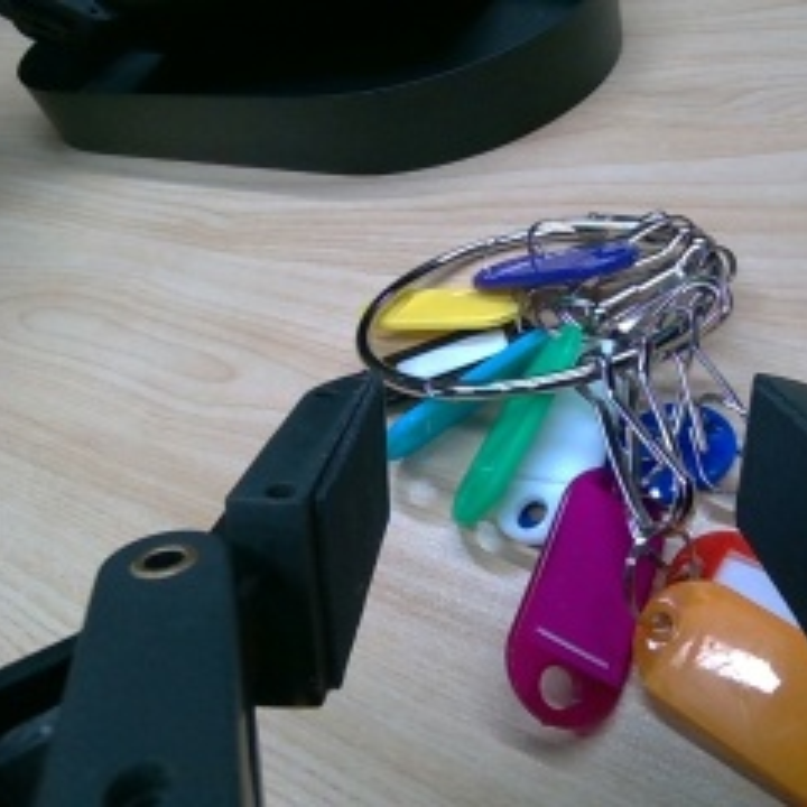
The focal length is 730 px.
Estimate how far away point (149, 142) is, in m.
0.301
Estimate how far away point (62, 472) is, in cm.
19.1
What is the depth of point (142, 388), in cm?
20.7
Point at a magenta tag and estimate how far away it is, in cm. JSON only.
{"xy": [569, 637], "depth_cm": 12.1}
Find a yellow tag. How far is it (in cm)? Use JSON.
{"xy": [432, 311], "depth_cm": 19.0}
